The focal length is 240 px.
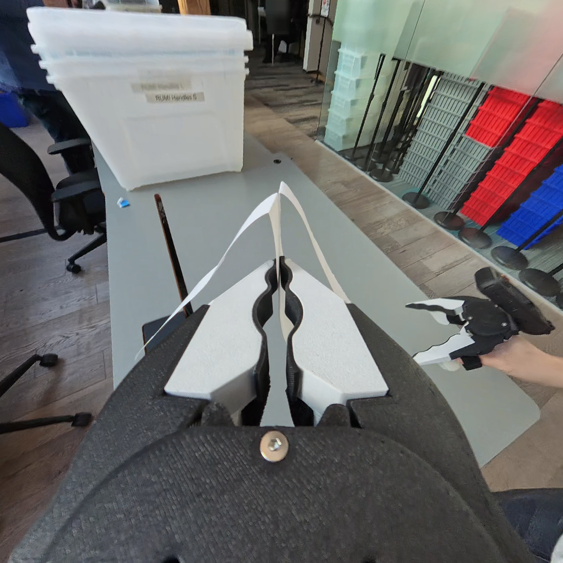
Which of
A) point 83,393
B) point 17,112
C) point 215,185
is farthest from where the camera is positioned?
point 17,112

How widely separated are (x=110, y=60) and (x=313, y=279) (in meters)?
0.89

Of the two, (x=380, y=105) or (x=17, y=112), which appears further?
(x=17, y=112)

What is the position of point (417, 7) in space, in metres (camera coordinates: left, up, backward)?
(-0.940, 1.891, -1.630)

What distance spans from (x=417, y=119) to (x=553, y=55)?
108.2cm

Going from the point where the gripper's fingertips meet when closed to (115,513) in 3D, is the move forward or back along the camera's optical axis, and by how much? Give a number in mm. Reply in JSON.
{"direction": "back", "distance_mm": 111}

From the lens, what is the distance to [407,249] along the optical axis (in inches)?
73.29

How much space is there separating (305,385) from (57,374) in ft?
5.38

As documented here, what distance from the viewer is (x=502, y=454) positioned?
41.46 inches

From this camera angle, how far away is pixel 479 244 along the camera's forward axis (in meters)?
1.92

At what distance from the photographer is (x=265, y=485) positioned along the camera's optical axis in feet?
0.15

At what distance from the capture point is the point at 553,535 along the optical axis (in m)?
0.27

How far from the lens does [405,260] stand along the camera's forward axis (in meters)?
1.78

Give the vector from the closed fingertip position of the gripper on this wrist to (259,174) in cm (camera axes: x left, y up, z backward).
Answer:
(9.4, 43.5, -84.2)

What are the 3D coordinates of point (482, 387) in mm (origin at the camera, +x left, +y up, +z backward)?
(-422, -222, -497)

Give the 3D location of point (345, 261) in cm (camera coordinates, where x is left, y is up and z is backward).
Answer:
(-19.2, 6.0, -70.6)

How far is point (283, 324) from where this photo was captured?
0.27 meters

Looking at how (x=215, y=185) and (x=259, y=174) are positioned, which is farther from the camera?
(x=259, y=174)

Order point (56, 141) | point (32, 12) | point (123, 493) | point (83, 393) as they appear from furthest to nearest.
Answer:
point (56, 141) → point (83, 393) → point (32, 12) → point (123, 493)

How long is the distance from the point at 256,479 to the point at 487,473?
1521mm

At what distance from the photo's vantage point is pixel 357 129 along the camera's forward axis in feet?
9.09

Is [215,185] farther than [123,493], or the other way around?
[215,185]

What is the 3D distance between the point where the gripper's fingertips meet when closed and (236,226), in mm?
667

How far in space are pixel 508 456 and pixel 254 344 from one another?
5.239ft

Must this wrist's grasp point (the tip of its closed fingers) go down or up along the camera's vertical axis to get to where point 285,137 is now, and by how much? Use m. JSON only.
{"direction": "up", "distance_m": 1.856}

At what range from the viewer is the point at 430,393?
64 mm

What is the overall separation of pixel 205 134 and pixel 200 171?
137 mm
